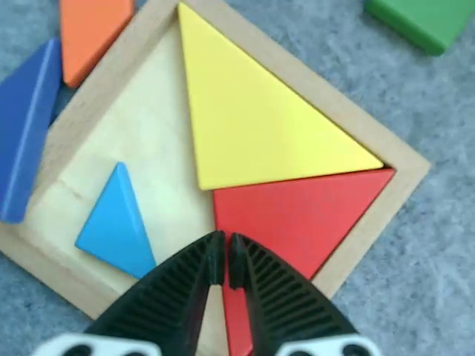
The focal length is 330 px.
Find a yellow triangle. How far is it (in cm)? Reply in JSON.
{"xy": [257, 133], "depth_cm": 11.7}
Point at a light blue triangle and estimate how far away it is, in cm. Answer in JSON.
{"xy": [113, 235], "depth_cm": 11.9}
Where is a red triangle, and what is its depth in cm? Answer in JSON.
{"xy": [300, 218], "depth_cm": 11.7}
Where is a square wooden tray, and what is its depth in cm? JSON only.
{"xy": [128, 115], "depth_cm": 11.9}
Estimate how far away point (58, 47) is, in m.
0.119
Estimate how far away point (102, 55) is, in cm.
12.3
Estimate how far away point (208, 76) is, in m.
0.116
